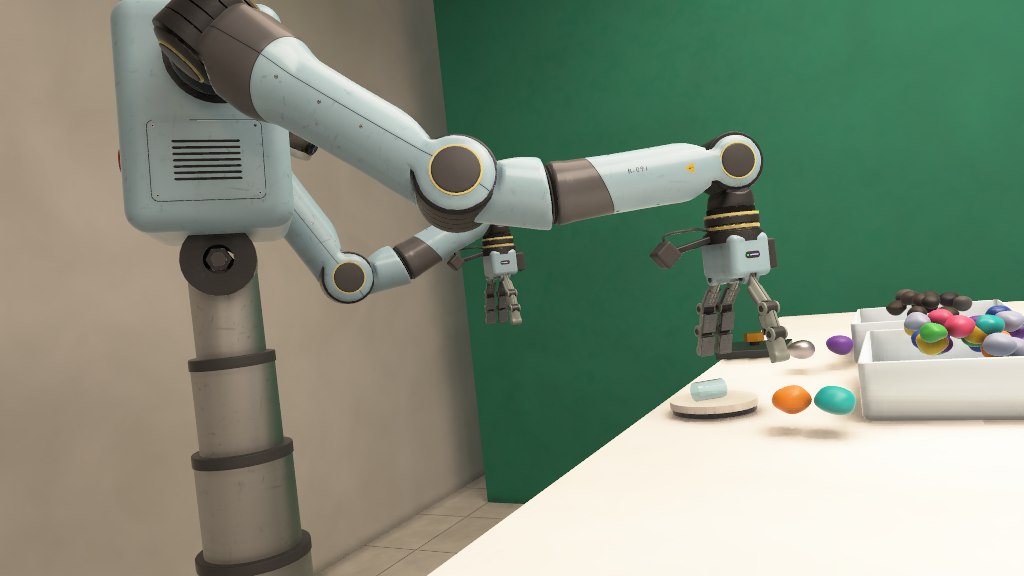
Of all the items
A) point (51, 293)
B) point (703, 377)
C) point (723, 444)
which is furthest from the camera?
point (51, 293)

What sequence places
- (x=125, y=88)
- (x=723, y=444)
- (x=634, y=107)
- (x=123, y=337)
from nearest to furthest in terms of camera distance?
(x=723, y=444), (x=125, y=88), (x=123, y=337), (x=634, y=107)

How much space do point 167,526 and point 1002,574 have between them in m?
2.09

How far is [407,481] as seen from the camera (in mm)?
3027

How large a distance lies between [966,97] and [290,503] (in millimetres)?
2237

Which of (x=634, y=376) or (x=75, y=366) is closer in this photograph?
(x=75, y=366)

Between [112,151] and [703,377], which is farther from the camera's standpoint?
[112,151]

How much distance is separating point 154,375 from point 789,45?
218.7 centimetres

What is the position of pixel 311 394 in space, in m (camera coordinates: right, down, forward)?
(-0.682, 0.362, 2.586)

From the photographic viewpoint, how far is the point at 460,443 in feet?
11.16

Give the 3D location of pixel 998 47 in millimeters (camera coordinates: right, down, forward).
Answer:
(1432, -708, 2236)

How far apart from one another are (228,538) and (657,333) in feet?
6.37

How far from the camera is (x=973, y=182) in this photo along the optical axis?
90.03 inches

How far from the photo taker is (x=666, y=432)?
809 mm

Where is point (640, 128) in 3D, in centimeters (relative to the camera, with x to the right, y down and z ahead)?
(46.3, -57.4, 273.6)

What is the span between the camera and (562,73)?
2.86 meters

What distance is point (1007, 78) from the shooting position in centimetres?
223.1

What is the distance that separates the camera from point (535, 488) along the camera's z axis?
3.02m

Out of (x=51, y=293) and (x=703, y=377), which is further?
(x=51, y=293)

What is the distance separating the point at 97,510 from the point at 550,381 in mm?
1609

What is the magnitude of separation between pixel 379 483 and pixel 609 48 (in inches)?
71.91

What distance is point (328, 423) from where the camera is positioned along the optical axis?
104.26 inches

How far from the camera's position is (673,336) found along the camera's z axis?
2.73 metres
